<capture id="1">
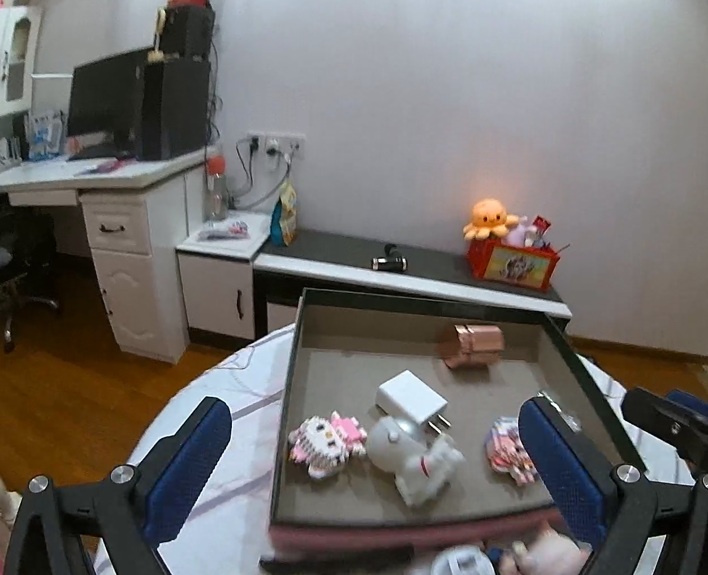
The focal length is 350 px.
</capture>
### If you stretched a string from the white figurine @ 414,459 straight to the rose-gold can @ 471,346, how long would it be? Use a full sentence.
In the real scene, the white figurine @ 414,459 and the rose-gold can @ 471,346 are separated by 16.1 cm, point to point.

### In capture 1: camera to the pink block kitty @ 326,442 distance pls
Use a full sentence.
From where the picture was taken, the pink block kitty @ 326,442 is about 22.4 cm away.

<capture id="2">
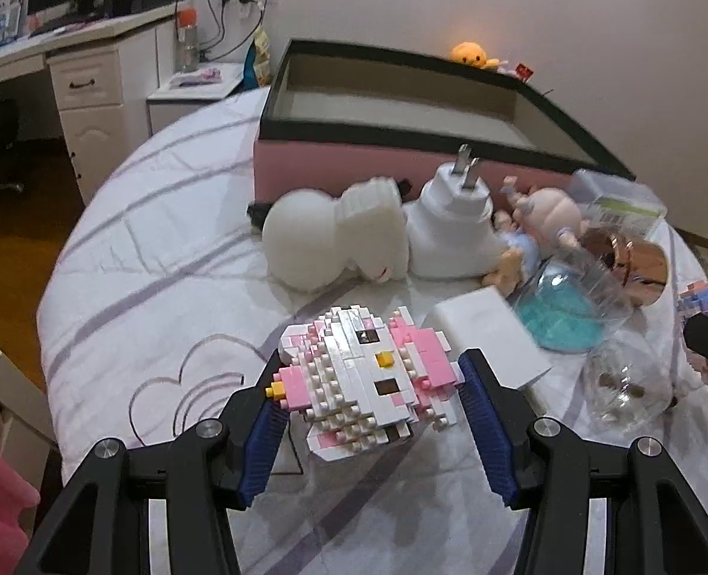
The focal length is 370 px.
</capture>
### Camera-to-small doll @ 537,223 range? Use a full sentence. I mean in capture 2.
Judging by eye, the small doll @ 537,223 is 18.6 cm from the camera.

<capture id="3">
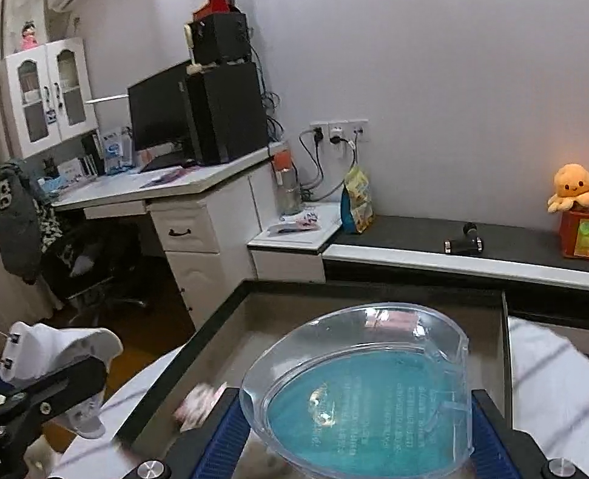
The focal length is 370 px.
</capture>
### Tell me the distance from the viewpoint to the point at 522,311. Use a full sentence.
The image puts the point at 522,311 at a depth of 95.4 cm.

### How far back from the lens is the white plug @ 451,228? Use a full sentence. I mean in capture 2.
The distance from the camera to the white plug @ 451,228 is 17.2 cm.

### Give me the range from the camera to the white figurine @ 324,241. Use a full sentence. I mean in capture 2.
Relative to the camera, the white figurine @ 324,241 sits at a depth of 15.8 cm.

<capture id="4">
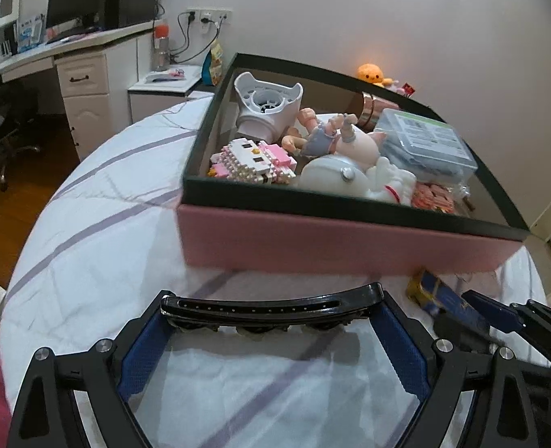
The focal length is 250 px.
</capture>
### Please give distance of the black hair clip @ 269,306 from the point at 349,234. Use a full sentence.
The Euclidean distance from the black hair clip @ 269,306 to the point at 349,234 measures 4.9 cm.

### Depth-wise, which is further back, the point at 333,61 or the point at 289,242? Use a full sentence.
Of the pair the point at 333,61 and the point at 289,242, the one farther out is the point at 333,61.

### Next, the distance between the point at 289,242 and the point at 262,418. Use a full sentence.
The distance from the point at 289,242 to the point at 262,418 is 8.2 cm.

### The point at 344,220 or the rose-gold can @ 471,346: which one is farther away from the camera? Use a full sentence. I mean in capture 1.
Of the point at 344,220 and the rose-gold can @ 471,346, the one farther from the camera is the point at 344,220.

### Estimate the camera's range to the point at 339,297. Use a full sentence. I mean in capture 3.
The point at 339,297 is at a depth of 37.6 cm.

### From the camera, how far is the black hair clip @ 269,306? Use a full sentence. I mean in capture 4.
The black hair clip @ 269,306 lies at roughly 9.5 cm from the camera.

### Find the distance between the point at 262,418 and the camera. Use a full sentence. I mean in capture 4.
The distance from the camera to the point at 262,418 is 8.3 cm.

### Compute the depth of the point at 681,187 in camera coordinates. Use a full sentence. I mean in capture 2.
The image puts the point at 681,187 at a depth of 153.9 cm.

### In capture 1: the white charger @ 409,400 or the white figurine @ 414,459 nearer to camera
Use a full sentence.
Measured from the camera, the closer of the white charger @ 409,400 and the white figurine @ 414,459 is the white figurine.

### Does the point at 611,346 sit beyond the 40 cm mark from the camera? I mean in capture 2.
no

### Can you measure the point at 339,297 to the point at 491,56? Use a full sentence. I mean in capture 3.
Measured in 3D, the distance from the point at 339,297 to the point at 491,56 is 112.5 cm.

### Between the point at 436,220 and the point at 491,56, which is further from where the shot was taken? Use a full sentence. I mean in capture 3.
As for the point at 491,56 and the point at 436,220, the farther away is the point at 436,220.

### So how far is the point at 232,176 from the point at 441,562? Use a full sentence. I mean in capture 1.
The point at 441,562 lies at a distance from the point at 232,176 of about 147.8 cm.

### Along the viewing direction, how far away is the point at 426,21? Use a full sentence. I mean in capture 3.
Relative to the camera, the point at 426,21 sits at a depth of 109.3 cm.

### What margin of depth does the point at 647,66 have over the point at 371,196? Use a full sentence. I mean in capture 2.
The point at 647,66 is more remote from the camera than the point at 371,196 by 91.2 cm.

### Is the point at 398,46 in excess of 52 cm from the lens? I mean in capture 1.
yes

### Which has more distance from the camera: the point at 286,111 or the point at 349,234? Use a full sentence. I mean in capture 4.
Between the point at 349,234 and the point at 286,111, the more distant from the lens is the point at 286,111.

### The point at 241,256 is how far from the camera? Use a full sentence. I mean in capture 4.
In camera coordinates, the point at 241,256 has a depth of 12.0 cm.

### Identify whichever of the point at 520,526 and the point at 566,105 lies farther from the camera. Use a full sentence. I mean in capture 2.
Looking at the point at 520,526 and the point at 566,105, the one further back is the point at 566,105.

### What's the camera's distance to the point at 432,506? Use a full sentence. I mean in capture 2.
The estimated depth of the point at 432,506 from the camera is 11.3 cm.

